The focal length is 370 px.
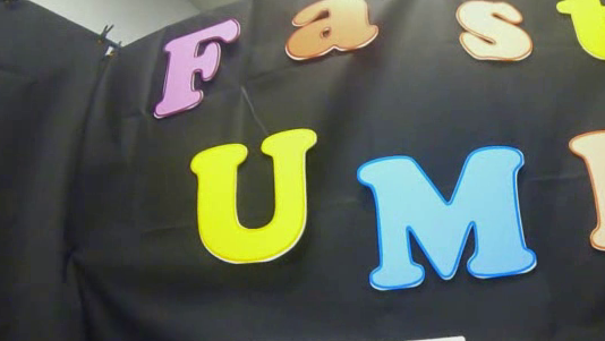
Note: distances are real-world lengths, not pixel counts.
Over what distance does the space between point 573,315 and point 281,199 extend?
0.681 metres

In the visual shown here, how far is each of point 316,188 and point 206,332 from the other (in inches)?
17.90

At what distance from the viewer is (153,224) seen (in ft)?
2.852

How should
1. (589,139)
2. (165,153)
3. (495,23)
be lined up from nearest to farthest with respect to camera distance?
1. (589,139)
2. (495,23)
3. (165,153)

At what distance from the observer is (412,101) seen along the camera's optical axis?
0.761 meters

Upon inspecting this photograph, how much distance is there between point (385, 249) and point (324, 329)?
0.230 m

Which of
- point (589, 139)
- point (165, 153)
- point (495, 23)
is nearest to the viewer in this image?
point (589, 139)

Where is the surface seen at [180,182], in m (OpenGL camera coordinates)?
(-0.307, -0.021, -0.877)

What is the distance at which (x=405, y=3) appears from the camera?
0.853 metres

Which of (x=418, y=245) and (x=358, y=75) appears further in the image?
(x=358, y=75)

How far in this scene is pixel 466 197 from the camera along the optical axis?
0.668m

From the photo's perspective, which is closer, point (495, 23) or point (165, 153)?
point (495, 23)

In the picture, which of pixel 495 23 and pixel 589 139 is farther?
pixel 495 23

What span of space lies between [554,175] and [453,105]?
0.276 metres

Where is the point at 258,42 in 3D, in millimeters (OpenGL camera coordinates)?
(-141, 398, -942)

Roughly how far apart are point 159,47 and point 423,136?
900mm

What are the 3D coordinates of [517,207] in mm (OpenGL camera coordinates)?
(424, -73, -628)

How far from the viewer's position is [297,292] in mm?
722

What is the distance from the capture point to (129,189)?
927 mm

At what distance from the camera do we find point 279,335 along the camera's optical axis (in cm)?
70.8

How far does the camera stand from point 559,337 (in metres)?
0.514

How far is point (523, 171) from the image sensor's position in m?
0.646

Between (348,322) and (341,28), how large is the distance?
2.594 feet
